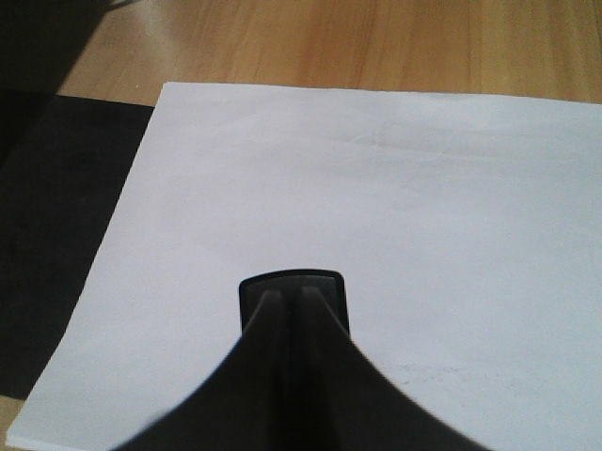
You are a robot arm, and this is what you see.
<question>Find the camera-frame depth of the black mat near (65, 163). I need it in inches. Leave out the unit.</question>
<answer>11.5</answer>
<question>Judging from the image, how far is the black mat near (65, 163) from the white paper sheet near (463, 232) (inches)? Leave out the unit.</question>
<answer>9.4</answer>
